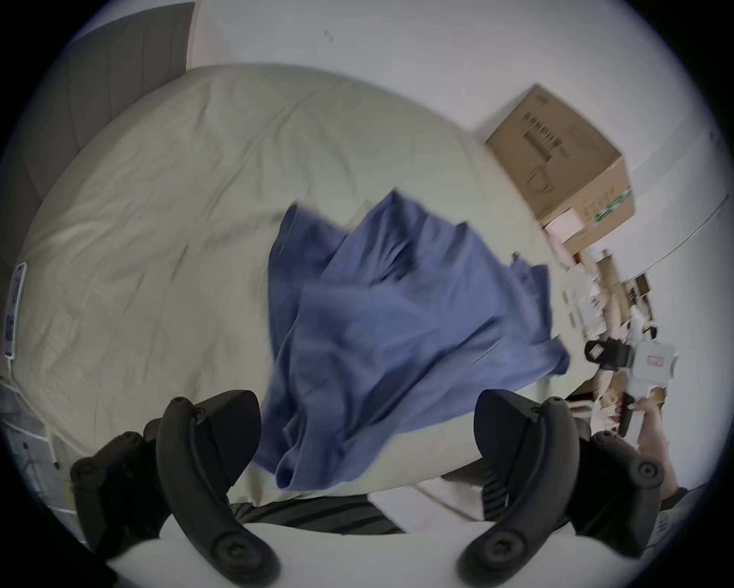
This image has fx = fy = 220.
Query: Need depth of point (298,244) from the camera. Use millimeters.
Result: ~233 millimeters
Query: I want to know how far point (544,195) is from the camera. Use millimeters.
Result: ~634 millimeters
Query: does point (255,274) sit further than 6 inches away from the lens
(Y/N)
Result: Y
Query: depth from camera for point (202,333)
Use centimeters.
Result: ~16.6 centimeters
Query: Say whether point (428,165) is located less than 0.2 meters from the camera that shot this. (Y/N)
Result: N
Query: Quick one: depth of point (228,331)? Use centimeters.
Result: ~17.8 centimeters
